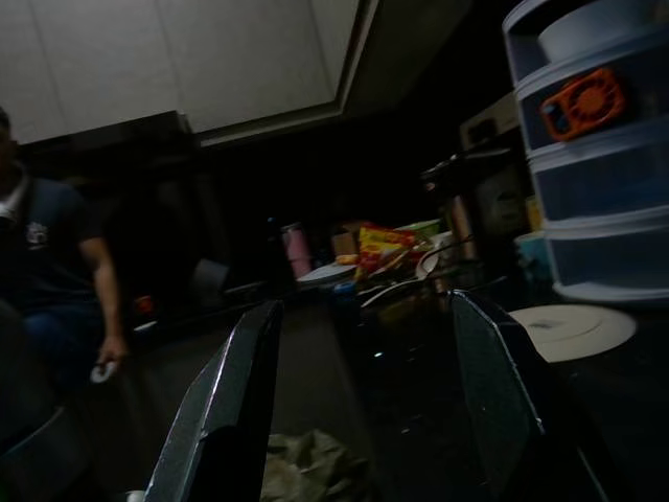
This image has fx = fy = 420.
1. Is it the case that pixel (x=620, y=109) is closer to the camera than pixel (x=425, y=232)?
yes
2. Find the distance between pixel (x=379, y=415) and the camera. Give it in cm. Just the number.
42.8
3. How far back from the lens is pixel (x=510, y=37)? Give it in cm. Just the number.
58.4
